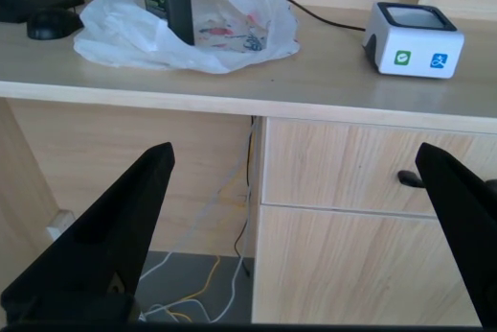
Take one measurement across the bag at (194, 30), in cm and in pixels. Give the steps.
Physical size ≈ 28.2 cm
Endpoints: (82, 30), (296, 30)
Apparent size = 296 − 82 = 214 px
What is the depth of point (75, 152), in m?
0.956
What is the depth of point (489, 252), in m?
0.085
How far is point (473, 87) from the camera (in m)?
0.379
